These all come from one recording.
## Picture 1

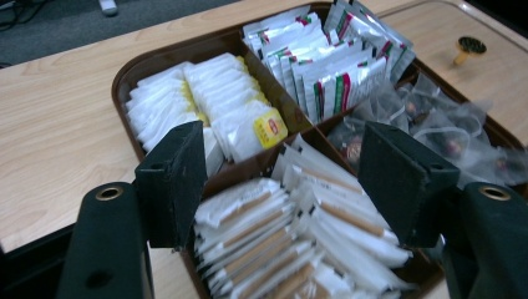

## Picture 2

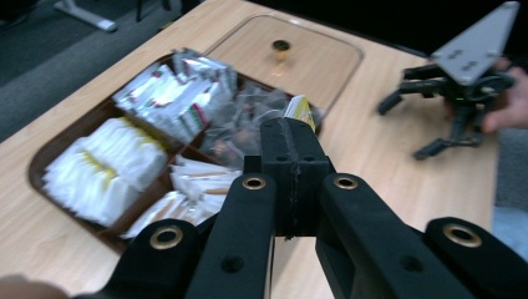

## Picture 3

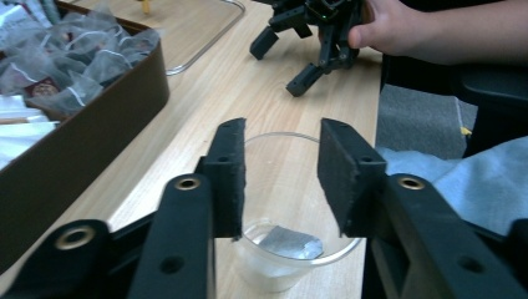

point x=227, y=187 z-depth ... 8 cm
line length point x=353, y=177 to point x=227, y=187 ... 4 cm
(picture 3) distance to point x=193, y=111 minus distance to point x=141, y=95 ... 4 cm
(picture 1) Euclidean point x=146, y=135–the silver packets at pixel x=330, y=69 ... 16 cm
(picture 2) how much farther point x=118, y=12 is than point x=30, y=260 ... 152 cm
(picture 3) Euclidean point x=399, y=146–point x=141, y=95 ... 113 cm
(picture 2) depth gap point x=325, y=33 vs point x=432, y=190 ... 19 cm
